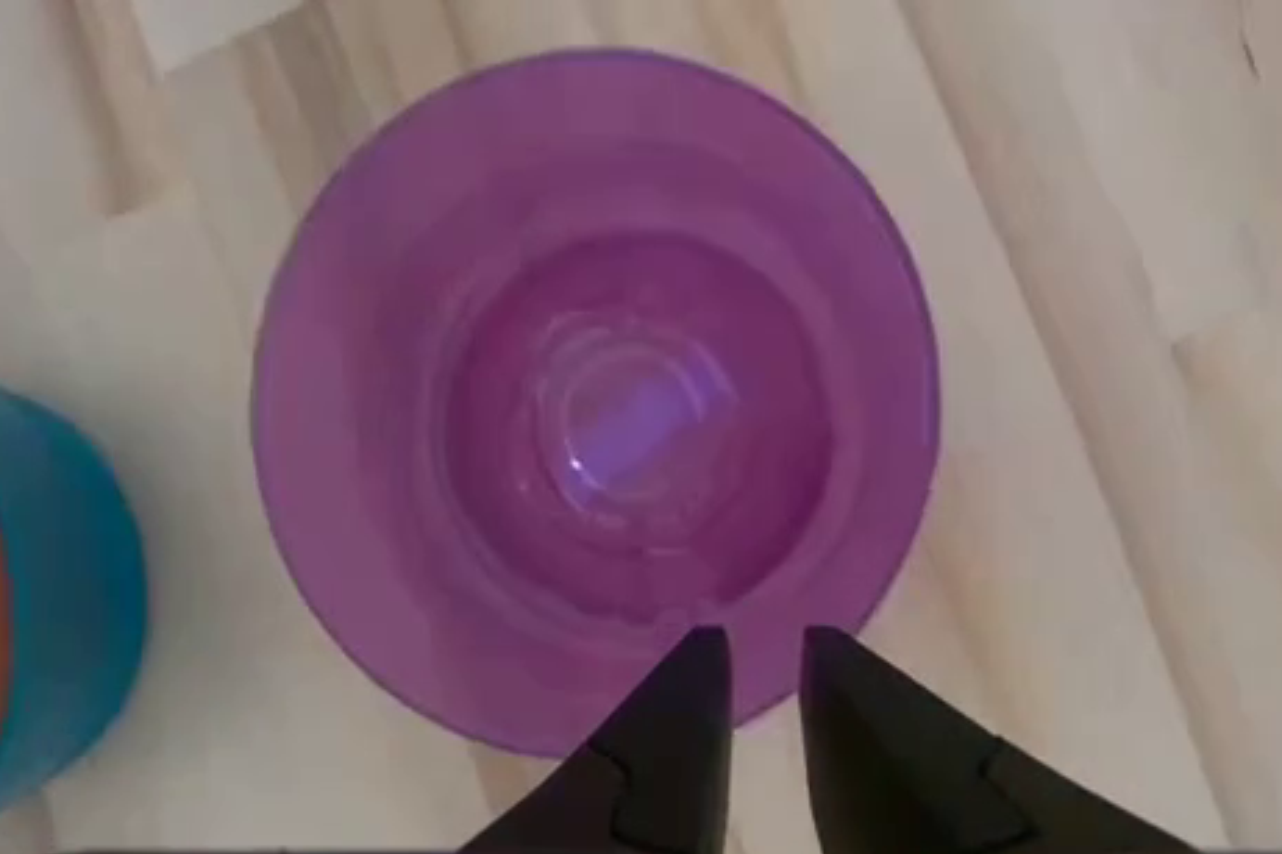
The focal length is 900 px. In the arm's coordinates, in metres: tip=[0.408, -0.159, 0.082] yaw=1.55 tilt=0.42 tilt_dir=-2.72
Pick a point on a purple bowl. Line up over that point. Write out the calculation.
Purple bowl: pixel (596, 379)
Going straight down, the gripper lands at: (815, 602)
Error right in the image ≈ -0.047 m
Error up in the image ≈ 0.047 m
Image right, in the arm's axes = (cos(yaw), sin(yaw)) = (cos(1.55), sin(1.55)) = (0.021, 1.000)
Image up, in the arm's axes = (-sin(yaw), cos(yaw)) = (-1.000, 0.021)
Move = error right × image right + error up × image up = -0.047 × (0.021, 1.000) + 0.047 × (-1.000, 0.021) = (-0.048, -0.046) m
Goal = tip + move = (0.408, -0.159) + (-0.048, -0.046) = (0.360, -0.205) m
Distance to move = √((-0.048)² + (-0.046)²) = 0.066 m
Already lined up (within 0.02 m)? 0.066 ≥ 0.02, so no
